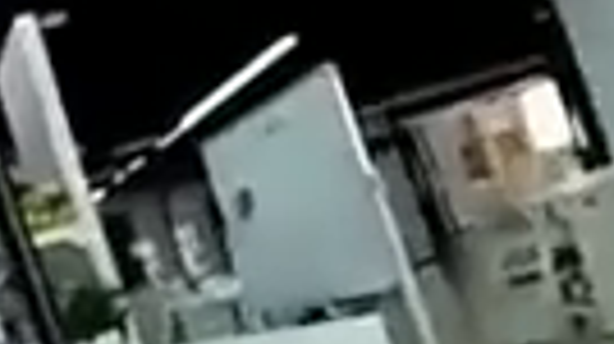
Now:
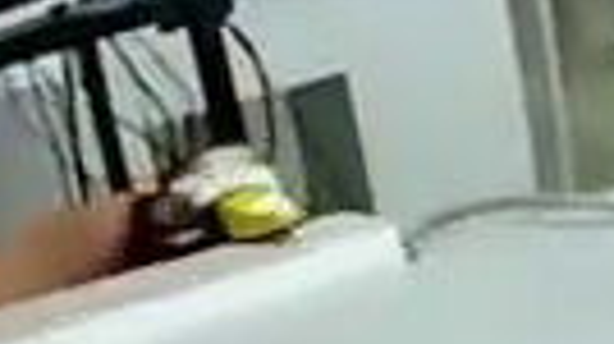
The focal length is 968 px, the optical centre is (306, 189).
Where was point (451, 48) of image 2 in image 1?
out of view
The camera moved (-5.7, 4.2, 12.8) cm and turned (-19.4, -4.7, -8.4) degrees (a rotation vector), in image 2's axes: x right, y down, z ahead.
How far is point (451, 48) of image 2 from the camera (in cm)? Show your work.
Match in image 1: out of view, so can't triangulate
Depth ≈ 198.3 cm
